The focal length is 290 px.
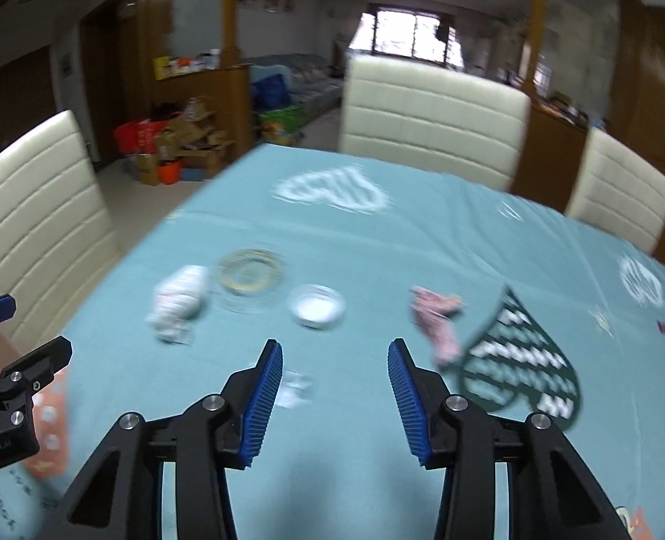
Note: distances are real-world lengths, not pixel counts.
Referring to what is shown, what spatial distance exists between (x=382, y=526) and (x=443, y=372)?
13.0 centimetres

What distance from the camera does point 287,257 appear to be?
30.7cm

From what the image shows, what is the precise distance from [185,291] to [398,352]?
0.657 feet

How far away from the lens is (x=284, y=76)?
2.273 meters

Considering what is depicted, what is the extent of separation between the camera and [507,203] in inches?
17.22

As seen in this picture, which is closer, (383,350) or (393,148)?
(383,350)

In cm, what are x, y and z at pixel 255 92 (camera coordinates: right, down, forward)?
(-69.0, -159.8, 221.7)

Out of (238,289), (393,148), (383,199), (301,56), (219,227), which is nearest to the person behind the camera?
(238,289)

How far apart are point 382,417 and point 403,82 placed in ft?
1.965

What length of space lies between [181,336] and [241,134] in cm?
219.6

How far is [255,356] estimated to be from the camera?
22.1 cm

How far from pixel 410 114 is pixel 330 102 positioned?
3619mm

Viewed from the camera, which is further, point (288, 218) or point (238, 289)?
point (288, 218)

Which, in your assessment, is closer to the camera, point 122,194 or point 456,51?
point 122,194

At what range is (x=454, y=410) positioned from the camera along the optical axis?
0.069m

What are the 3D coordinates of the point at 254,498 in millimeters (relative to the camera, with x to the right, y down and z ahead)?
(-51, 146, 140)

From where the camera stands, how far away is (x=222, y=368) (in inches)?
8.29

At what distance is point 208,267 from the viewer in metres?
0.292

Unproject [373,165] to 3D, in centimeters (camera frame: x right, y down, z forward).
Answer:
(7.3, -18.8, 49.7)

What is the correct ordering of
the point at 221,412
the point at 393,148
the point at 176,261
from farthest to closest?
the point at 393,148, the point at 176,261, the point at 221,412

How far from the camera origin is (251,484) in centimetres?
14.7

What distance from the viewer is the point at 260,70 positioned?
2.159m

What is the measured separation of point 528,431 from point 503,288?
10.55 inches
